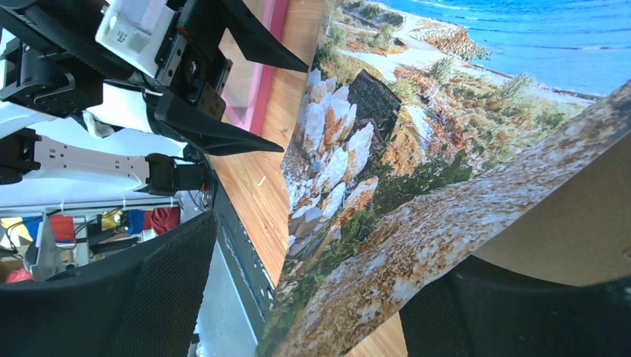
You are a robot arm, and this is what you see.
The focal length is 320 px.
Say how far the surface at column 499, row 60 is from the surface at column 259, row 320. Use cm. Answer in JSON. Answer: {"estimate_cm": 45.9}
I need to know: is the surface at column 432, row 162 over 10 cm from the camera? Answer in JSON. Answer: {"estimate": true}
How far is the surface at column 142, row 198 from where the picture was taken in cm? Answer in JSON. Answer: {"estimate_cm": 103.8}
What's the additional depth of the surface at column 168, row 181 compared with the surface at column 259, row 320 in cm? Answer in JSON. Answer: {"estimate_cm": 21.4}
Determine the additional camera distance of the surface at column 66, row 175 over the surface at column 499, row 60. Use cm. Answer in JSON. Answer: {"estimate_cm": 36.6}
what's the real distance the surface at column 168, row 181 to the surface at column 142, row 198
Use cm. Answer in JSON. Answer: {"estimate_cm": 41.9}
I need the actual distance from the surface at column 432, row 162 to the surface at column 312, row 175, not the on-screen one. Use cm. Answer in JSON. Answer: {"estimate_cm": 14.9}
